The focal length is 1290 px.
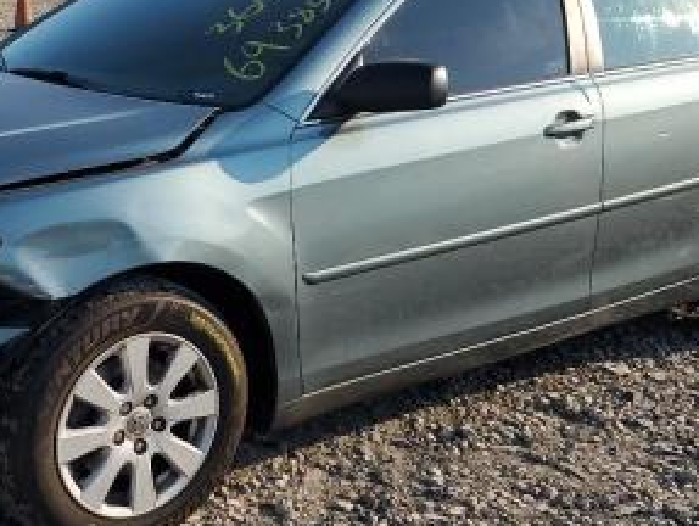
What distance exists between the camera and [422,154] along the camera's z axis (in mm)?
3916

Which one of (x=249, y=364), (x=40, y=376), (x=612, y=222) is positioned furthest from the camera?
(x=612, y=222)

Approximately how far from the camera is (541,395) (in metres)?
4.78

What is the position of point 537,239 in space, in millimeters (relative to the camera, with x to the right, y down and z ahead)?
(608, -76, 4279)

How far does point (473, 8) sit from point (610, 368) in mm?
1617

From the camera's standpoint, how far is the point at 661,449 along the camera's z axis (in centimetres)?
441

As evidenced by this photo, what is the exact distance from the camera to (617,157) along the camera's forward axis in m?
4.51

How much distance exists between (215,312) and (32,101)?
2.94ft

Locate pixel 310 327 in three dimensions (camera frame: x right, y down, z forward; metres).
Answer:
(-0.11, 0.18, 3.69)

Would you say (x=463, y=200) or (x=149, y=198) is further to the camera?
(x=463, y=200)

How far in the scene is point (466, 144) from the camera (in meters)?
4.03

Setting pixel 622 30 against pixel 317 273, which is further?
pixel 622 30

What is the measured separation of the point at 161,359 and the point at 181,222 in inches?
14.8

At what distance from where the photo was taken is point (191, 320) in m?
3.38

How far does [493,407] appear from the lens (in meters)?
4.63

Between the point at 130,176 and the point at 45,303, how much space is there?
414mm

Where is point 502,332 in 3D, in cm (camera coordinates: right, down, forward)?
(50, 23, 430)

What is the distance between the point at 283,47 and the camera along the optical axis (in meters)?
3.88

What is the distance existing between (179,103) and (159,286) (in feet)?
2.16

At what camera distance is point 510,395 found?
15.6ft

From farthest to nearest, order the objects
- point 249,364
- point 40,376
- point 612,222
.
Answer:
point 612,222
point 249,364
point 40,376

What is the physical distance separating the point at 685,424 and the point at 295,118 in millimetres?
1894
